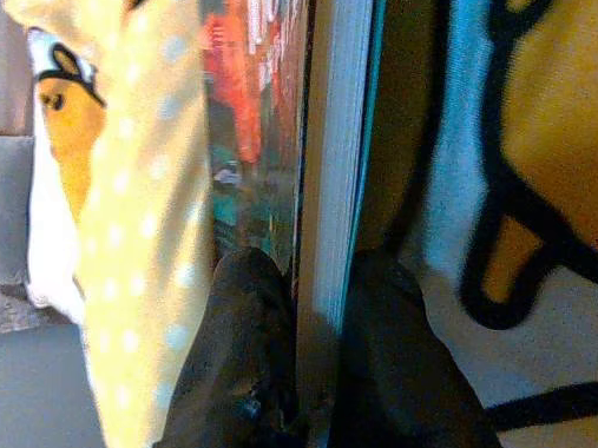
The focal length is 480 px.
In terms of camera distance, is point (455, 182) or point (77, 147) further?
point (77, 147)

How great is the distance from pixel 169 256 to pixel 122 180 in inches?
1.80

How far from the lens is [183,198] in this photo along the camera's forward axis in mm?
189

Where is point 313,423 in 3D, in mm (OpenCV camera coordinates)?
(2, 31, 73)

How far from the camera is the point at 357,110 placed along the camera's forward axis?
6.8 cm

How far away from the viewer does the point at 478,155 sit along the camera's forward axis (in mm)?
93

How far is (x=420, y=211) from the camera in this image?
0.104 m

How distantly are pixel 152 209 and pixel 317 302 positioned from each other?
5.54 inches

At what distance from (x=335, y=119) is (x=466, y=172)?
1.54 inches

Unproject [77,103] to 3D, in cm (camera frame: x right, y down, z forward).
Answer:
(-15.4, -8.3, 32.5)

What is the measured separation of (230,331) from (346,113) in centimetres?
3.4

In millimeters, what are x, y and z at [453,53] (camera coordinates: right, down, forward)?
(30, -34, 98)

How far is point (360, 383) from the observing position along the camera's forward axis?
66mm

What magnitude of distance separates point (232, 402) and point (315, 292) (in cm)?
2.0

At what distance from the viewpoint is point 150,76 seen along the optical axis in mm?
200

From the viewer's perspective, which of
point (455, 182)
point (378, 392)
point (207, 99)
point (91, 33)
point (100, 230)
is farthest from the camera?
point (91, 33)

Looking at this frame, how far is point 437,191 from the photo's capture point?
0.102m

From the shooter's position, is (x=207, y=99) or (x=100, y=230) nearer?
(x=207, y=99)

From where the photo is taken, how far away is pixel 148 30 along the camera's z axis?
0.202 metres

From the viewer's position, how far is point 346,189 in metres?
0.069

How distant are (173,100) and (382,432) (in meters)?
0.163

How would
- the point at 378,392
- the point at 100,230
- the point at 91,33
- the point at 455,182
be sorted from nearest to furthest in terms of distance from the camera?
the point at 378,392 < the point at 455,182 < the point at 100,230 < the point at 91,33

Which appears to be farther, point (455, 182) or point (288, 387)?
point (455, 182)
